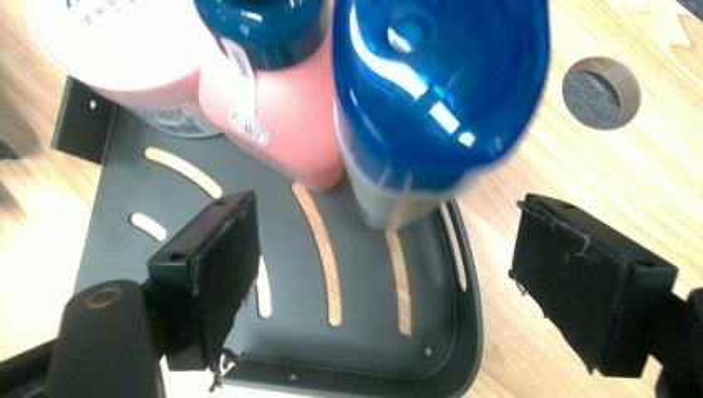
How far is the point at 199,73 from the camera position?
15.6 cm

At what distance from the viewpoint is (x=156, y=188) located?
0.216 metres

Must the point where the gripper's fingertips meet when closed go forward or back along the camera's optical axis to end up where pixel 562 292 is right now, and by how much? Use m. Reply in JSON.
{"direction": "back", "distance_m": 0.033}

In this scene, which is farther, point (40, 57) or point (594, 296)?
point (40, 57)

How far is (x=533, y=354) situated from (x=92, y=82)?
0.261 metres

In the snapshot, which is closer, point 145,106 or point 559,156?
point 145,106

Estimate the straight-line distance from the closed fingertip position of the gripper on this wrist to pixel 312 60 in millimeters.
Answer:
53

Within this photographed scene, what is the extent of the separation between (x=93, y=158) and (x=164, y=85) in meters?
0.093

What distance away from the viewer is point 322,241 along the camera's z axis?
0.699 feet

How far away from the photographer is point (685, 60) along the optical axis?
0.764 feet

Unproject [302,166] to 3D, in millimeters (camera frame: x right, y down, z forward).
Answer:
(-20, -13, 150)

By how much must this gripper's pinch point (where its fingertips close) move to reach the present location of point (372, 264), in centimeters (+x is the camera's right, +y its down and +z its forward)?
(0.4, 3.2, 9.9)

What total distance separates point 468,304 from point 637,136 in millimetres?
158

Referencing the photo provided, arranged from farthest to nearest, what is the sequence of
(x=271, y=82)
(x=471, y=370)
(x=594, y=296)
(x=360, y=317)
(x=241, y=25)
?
(x=360, y=317), (x=471, y=370), (x=271, y=82), (x=241, y=25), (x=594, y=296)

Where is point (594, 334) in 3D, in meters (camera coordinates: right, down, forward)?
(0.048, 0.027, 0.070)

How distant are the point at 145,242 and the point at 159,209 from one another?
0.069 feet

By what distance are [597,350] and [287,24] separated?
0.334 feet

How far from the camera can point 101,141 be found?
214 millimetres

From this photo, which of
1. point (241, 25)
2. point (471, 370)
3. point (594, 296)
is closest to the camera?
point (594, 296)

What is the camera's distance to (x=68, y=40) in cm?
15.5

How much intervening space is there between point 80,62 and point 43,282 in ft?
0.451

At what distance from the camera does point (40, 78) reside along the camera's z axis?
22.8cm

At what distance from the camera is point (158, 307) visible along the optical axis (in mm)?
64

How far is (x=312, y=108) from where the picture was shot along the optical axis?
12.4 centimetres

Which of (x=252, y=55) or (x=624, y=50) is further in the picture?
(x=624, y=50)

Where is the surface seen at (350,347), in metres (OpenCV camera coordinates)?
(0.000, 0.085, 0.204)

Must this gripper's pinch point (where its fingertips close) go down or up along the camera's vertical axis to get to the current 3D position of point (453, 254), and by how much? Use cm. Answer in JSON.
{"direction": "down", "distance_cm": 2.5}
